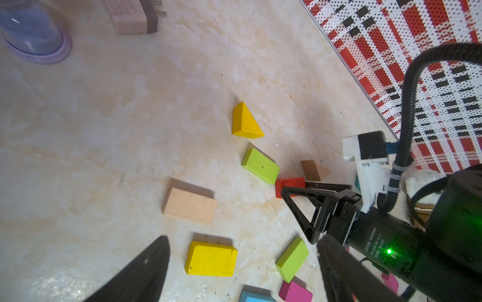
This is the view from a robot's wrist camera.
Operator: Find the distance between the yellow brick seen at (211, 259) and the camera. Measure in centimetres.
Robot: 20.7 cm
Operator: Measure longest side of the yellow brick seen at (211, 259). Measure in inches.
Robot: 2.5 in
